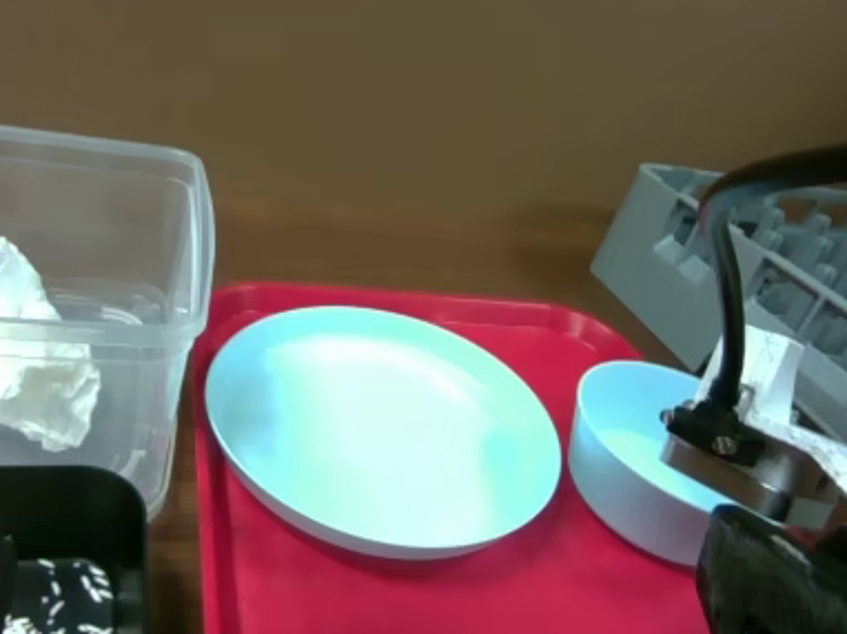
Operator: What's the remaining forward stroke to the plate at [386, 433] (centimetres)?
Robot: Roughly 24.0 centimeters.
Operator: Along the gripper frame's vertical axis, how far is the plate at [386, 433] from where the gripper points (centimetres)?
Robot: 16.6 centimeters down.
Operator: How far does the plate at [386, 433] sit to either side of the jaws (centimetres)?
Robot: 1.6 centimeters to the right.
